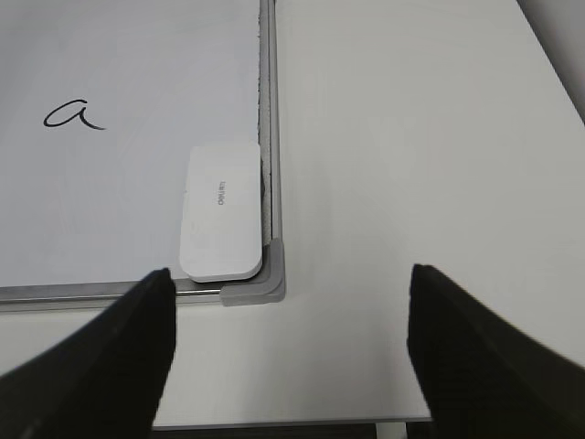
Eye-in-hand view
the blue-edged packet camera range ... can't see any blue-edged packet
